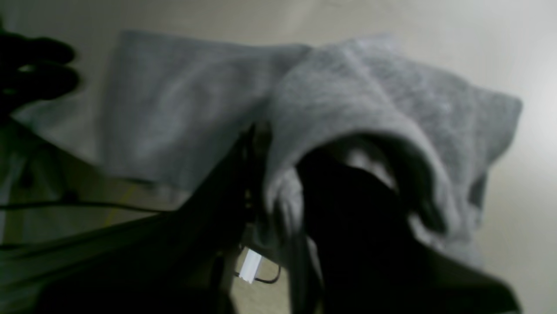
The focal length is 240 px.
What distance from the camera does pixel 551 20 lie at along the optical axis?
202mm

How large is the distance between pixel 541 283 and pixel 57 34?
1.981 feet

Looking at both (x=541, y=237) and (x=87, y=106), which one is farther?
(x=87, y=106)

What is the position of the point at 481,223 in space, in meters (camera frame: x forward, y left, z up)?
(0.208, -0.177, -0.058)

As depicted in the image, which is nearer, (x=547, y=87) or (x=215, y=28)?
(x=547, y=87)

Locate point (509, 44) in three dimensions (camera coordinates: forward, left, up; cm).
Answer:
(20.9, -20.5, 10.1)

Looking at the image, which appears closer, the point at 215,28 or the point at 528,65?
the point at 528,65

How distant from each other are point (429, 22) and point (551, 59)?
0.106m

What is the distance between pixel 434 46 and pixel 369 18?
67mm

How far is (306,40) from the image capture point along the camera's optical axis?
24.9cm

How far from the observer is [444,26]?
0.726ft

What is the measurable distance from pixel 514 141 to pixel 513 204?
2.13 inches

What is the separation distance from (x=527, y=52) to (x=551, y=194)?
0.124 metres

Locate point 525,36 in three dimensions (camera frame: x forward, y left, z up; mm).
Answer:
(206, -218, 107)

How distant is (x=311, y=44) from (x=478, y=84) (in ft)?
0.519

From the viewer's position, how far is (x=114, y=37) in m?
0.299

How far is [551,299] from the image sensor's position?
0.193 metres

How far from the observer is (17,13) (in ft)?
1.116

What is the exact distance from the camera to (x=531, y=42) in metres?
0.205

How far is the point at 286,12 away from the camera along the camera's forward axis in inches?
10.06

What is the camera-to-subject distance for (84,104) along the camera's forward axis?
302 millimetres
